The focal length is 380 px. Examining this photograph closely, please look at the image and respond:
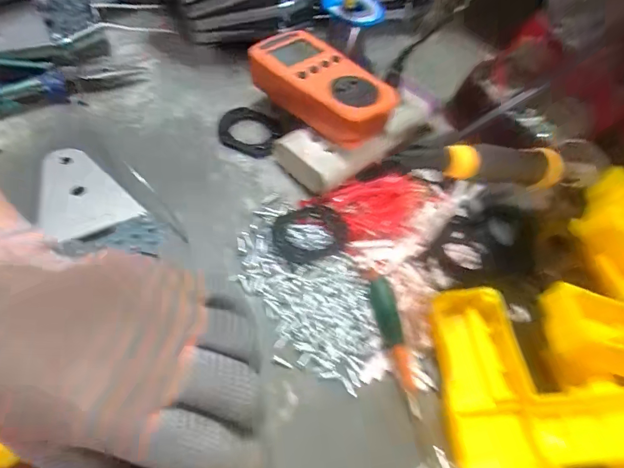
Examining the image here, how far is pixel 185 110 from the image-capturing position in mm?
349

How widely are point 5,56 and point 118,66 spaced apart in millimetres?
90

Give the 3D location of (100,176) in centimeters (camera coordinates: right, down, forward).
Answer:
(-15.4, -4.2, 27.6)

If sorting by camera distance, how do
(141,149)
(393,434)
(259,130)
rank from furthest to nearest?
(259,130), (141,149), (393,434)

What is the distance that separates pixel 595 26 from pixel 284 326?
0.443 m

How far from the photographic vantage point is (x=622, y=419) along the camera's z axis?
0.726ft

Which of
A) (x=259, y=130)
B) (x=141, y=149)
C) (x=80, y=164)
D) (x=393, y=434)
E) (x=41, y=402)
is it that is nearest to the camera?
(x=41, y=402)

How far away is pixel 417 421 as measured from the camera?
243mm

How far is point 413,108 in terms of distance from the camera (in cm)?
38.0

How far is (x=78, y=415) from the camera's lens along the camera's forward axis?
0.132 m

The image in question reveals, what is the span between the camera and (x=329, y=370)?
250 millimetres

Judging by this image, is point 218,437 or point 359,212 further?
point 359,212

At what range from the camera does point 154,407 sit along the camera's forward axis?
0.137m

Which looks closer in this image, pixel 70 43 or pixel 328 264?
pixel 328 264

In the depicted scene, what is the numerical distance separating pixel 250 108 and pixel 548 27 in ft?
1.038

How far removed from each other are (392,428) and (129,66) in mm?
376

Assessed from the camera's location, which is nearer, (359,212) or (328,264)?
(328,264)

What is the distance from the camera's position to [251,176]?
328 millimetres

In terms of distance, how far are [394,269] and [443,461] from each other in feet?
0.403

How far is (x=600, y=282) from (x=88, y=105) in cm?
44.9

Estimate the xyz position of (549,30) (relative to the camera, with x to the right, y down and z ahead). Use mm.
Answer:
(245, -210, 394)

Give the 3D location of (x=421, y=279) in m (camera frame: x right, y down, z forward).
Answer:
(0.080, 0.033, 0.278)

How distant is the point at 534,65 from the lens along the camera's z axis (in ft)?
1.380
